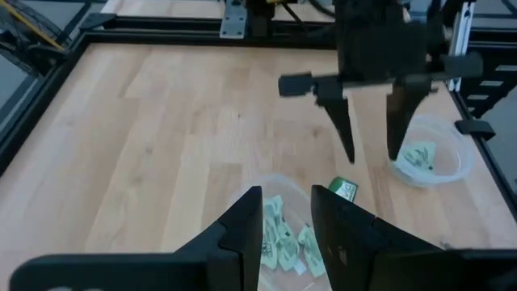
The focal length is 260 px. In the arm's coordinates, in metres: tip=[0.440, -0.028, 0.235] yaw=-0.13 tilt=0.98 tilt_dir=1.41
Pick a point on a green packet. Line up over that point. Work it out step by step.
Green packet: at (343, 187)
Spot straight below the gripper: (262, 286)
Gap right in the picture ≈ 0.115 m
Gap up in the picture ≈ 0.125 m
Picture right, in the arm's axes = (cos(yaw), sin(yaw)) = (cos(-0.13), sin(-0.13)) = (0.992, -0.130)
Picture up, in the arm's axes = (-sin(yaw), cos(yaw)) = (0.130, 0.992)
Move = gap right · picture right + gap up · picture up = 0.115 · (0.992, -0.130) + 0.125 · (0.130, 0.992) = (0.130, 0.109) m
Goal = tip + move = (0.440, -0.028) + (0.130, 0.109) = (0.570, 0.081) m
Length of the move = √(0.130² + 0.109²) = 0.170 m
Lined up already (within 0.02 m)? 0.170 ≥ 0.02, so no
